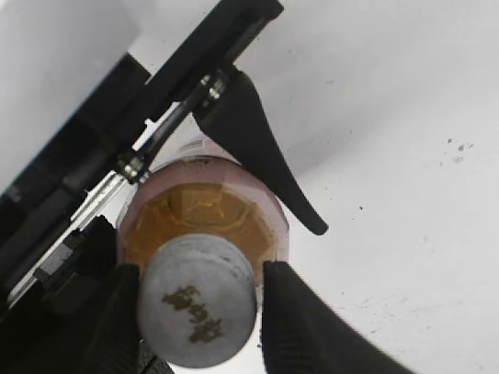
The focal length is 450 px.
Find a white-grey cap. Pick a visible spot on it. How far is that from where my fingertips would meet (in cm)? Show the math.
Where the fingertips would meet: pixel (202, 298), depth ≈ 12.1 cm
White-grey cap: pixel (198, 291), depth ≈ 10.4 cm
Forward = object depth - fingertip depth = 10.4 - 12.1 = -1.7 cm
Right of the fingertips ≈ -0.1 cm
Down from the fingertips ≈ -0.5 cm
Distance = √(forward² + right² + down²) = √((-1.7)² + (-0.1)² + (-0.5)²) = 1.8 cm
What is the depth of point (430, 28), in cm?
29.2
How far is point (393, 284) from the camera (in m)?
0.32
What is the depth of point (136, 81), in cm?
13.8
